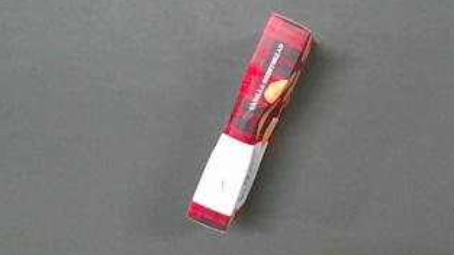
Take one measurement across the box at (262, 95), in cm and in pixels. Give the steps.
Real size ≈ 20.9 cm
Edge pixels: (207, 226), (294, 22)
Size in pixels = √((294 - 207)² + (226 - 22)²) = 222 px
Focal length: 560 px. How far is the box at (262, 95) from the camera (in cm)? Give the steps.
Distance from the camera = focal length × real size / size in pixels = 560 × 20.9 / 222 = 52.7 cm
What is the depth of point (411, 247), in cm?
64.7
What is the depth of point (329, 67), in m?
0.62
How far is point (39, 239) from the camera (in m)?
0.66
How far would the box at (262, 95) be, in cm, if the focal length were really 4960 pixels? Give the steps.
Distance from the camera = focal length × real size / size in pixels = 4960 × 20.9 / 222 = 467.0 cm
